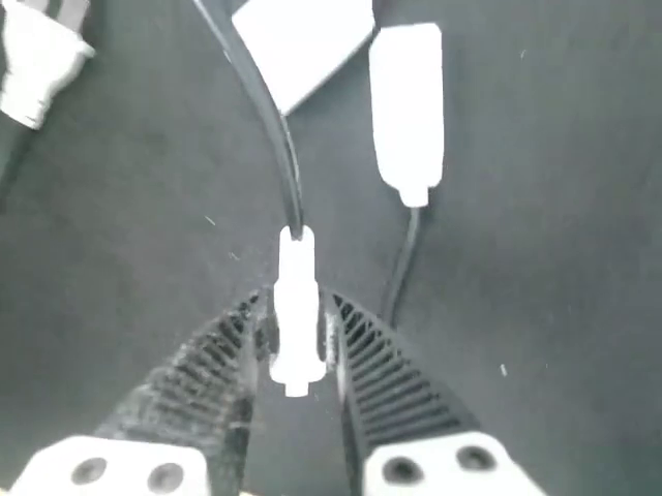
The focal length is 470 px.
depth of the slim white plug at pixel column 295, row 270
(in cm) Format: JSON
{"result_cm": 12.8}
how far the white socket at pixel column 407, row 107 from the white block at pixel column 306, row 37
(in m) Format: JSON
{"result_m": 0.042}
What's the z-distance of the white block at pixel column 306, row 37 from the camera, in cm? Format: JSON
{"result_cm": 16.0}
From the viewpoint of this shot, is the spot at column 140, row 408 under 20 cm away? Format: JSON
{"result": true}
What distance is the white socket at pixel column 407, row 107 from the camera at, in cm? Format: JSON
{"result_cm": 15.6}
